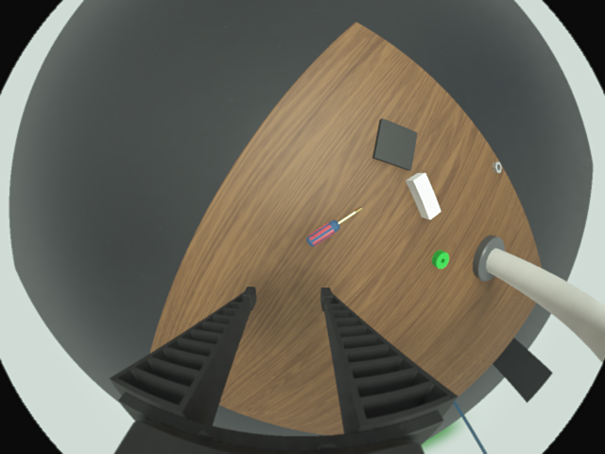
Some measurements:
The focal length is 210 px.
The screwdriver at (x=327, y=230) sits 250 millimetres from the camera.
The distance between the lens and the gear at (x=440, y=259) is 266 millimetres.
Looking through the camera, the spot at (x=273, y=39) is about 727 millimetres away.
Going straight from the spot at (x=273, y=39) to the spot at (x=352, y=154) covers 1009 millimetres.
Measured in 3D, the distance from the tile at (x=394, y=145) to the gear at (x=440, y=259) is 185 millimetres.
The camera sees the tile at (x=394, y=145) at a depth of 235 millimetres.
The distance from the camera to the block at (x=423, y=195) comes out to 237 millimetres.
